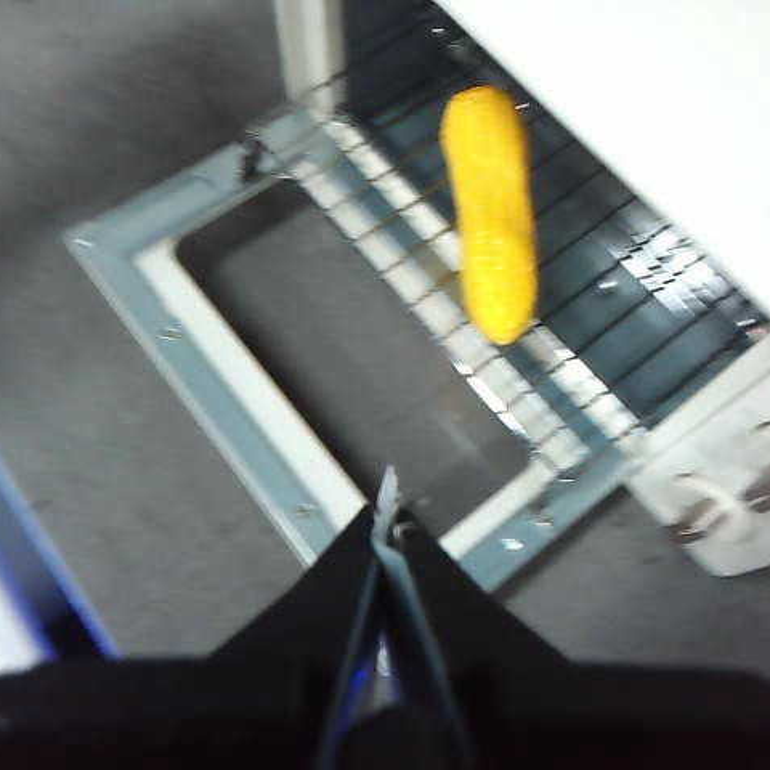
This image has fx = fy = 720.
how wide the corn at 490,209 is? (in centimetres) 3.7 centimetres.
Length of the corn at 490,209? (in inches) 5.0 inches.
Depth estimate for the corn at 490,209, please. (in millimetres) 334 millimetres.
